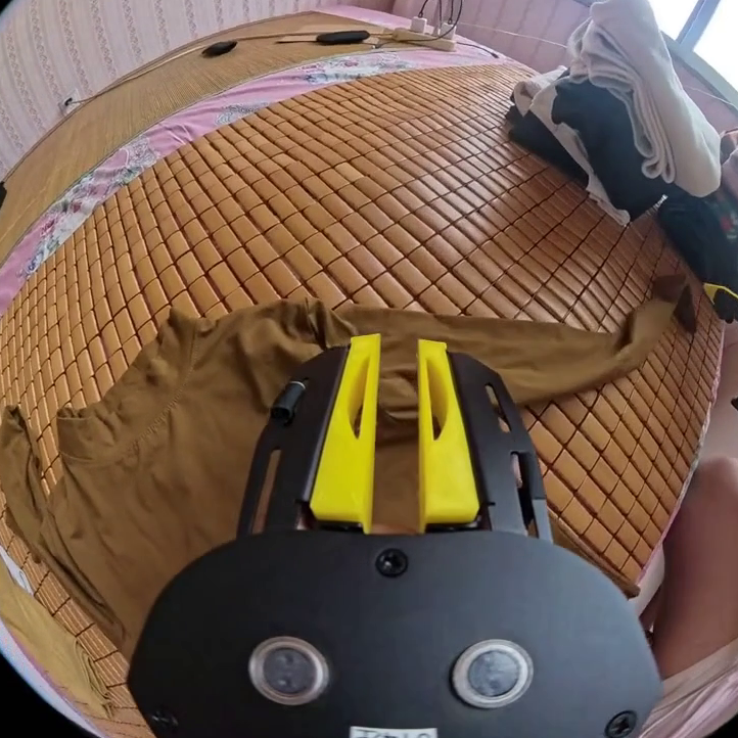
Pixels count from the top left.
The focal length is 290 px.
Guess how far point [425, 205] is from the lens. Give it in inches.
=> 10.8 inches.
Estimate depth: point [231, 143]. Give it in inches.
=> 12.0 inches.
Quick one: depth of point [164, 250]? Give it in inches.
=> 10.0 inches.
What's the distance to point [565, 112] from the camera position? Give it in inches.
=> 8.3 inches.
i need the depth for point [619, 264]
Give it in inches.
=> 10.4 inches.
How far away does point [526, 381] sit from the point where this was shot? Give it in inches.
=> 8.8 inches.
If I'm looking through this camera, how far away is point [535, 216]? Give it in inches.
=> 11.1 inches.
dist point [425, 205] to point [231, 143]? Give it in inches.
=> 11.8 inches.
